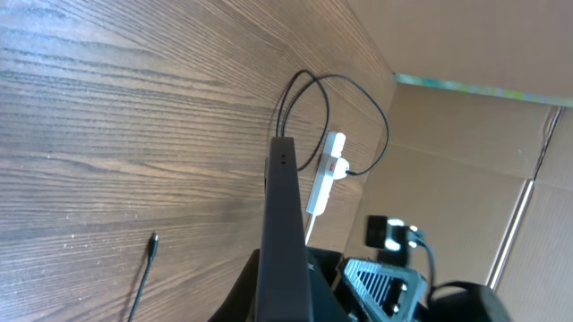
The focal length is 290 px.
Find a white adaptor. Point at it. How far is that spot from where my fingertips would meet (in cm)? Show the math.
Where the fingertips would meet: at (284, 264), depth ≈ 9.5 cm
White adaptor: at (333, 165), depth ≈ 66.7 cm
Ahead = object depth − fingertip depth = 66.7 − 9.5 = 57.2 cm
Right of the fingertips ≈ 10.6 cm
Down from the fingertips ≈ -2.4 cm
Distance = √(ahead² + right² + down²) = √(57.2² + 10.6² + (-2.4)²) = 58.2 cm
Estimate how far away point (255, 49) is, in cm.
42.7
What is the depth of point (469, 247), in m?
0.86
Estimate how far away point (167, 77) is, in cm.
32.9
